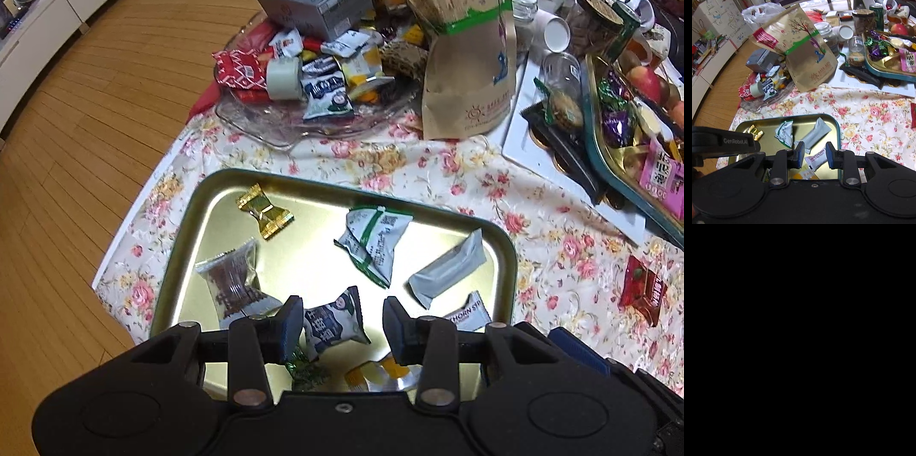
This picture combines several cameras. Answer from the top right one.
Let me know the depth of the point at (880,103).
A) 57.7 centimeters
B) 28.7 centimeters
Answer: B
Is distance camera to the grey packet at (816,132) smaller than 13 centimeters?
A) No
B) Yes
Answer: A
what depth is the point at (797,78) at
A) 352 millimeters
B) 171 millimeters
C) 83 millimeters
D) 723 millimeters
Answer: A
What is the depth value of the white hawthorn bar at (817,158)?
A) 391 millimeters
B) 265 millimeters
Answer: B
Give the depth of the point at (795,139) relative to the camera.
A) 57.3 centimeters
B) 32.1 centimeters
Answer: B
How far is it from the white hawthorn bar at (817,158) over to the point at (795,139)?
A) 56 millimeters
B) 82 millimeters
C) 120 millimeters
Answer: B
